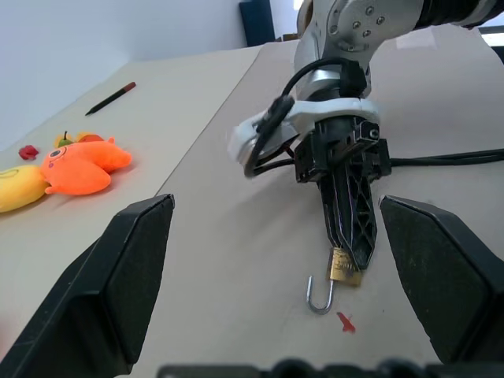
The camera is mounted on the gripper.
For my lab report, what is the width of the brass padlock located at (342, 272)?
Roughly 1.9 cm
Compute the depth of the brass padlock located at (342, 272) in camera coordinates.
Roughly 21.9 cm
